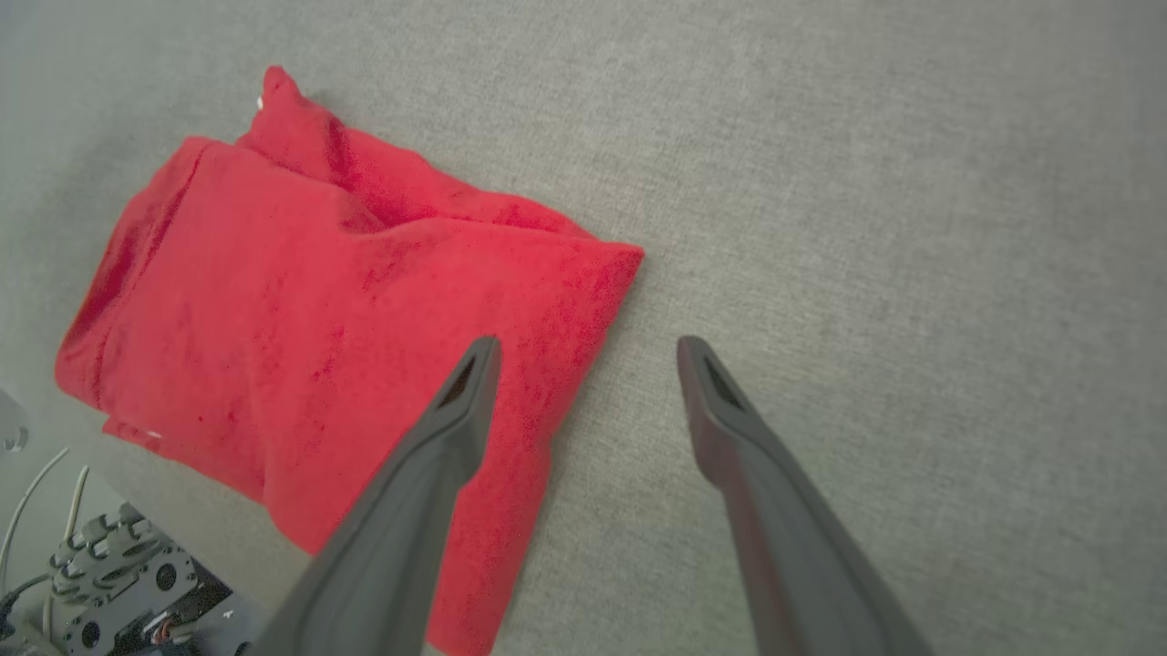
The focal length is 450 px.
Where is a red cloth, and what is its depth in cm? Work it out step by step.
Location: (302, 320)
Edges: (267, 510), (438, 170)
Size in the image = √((438 − 267)² + (510 − 170)²) = 381 px
Physical size ≈ 14.8 cm
Depth = focal length × physical size ÷ size in the image = 450 × 14.8 ÷ 381 = 17.5 cm
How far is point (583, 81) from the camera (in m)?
0.212
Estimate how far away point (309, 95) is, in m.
0.241
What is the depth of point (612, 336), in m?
0.174
